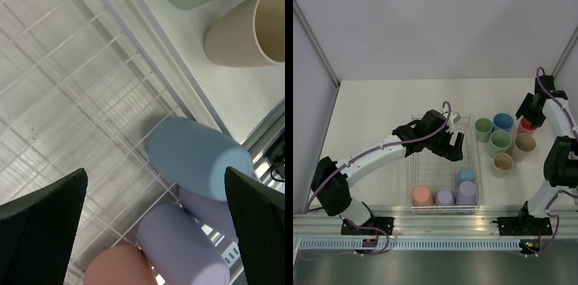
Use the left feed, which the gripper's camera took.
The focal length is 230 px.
1. Say whether the blue cup at (197, 160) is less than 6 inches from the pincer tips. Reply YES or NO.
YES
2. Am I, at my fingertips, closer than 5.4 inches to the salmon cup at (119, 267)? Reply YES or NO.
NO
3. Does the lavender cup at (180, 246) lie closer than 2 inches to the tips of the claw? Reply YES or NO.
NO
